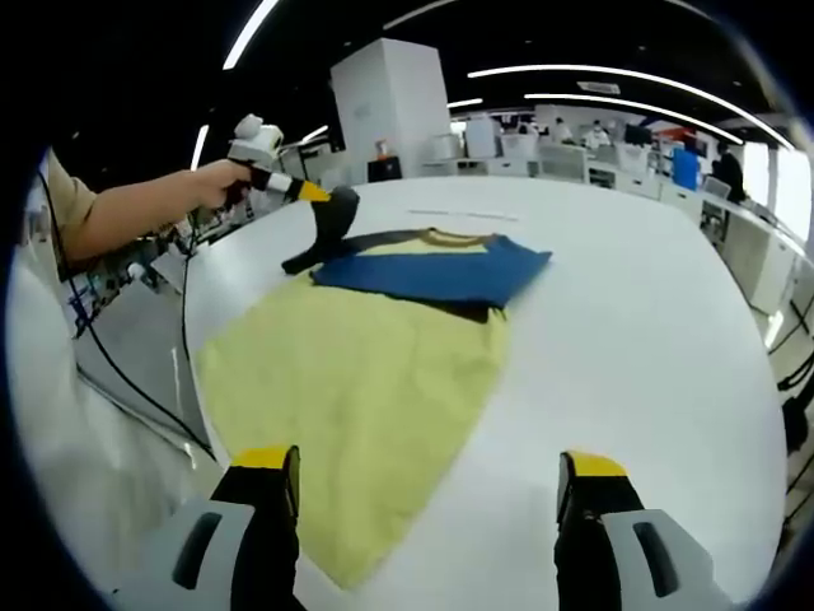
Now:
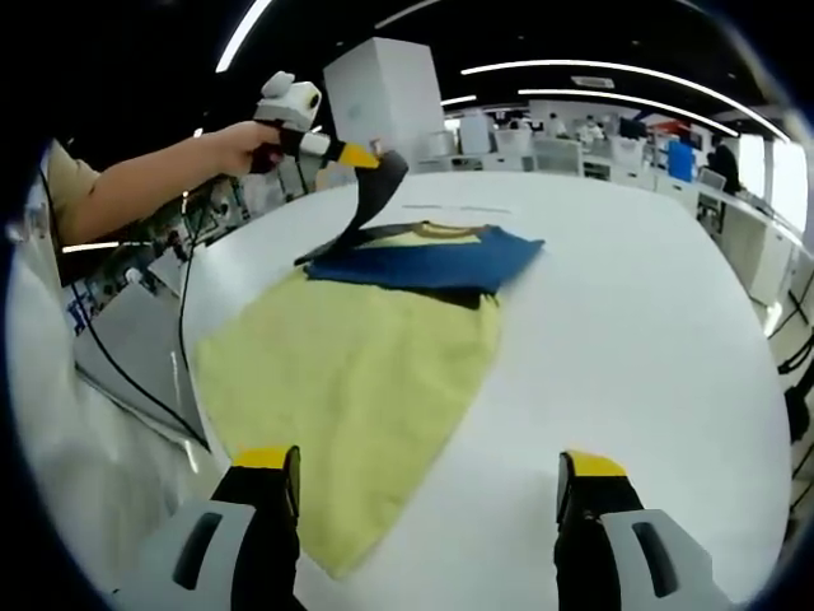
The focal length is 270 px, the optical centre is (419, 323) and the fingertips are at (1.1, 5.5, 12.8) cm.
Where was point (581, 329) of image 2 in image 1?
[588, 343]
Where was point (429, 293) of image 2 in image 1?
[436, 304]
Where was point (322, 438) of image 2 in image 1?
[330, 449]
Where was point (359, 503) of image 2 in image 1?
[367, 515]
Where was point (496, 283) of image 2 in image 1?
[504, 297]
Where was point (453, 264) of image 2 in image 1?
[460, 275]
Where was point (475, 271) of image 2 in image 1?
[482, 283]
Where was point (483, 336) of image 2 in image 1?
[491, 351]
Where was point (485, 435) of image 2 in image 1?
[492, 450]
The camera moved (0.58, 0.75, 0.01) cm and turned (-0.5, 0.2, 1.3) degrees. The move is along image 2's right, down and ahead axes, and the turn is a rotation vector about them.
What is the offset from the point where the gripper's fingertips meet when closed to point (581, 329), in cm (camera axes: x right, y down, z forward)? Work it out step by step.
Match in image 1: (588, 343)
Lens distortion: too large to triangulate
Depth by eye ~ 18.6 cm
Right of the camera ~ 12.8 cm
Down from the camera ~ 0.4 cm
Offset = (right, down, depth) - fingertips = (12.8, 0.4, 18.6) - (1.1, 5.5, 12.8) = (11.7, -5.1, 5.8) cm
Is that point where the fingertips would close? no
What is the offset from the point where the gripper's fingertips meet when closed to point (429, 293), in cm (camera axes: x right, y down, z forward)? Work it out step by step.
Match in image 1: (436, 304)
Lens distortion: small
Without the rotation = (436, 304) rotated by (0.5, -0.2, -1.3) degrees = (435, 301)
Disparity in y = 301 - 293 = 8 px, too small to triangulate
Depth by eye ~ 26.6 cm
Right of the camera = (x - centre x) * depth / focal length = (429 - 419) * 26.6 / 270 = 1.0 cm
Down from the camera = (y - centre y) * depth / focal length = (293 - 323) * 26.6 / 270 = -3.0 cm
Offset = (right, down, depth) - fingertips = (1.0, -3.0, 26.6) - (1.1, 5.5, 12.8) = (-0.1, -8.5, 13.8) cm
Is that point where the fingertips would close? no
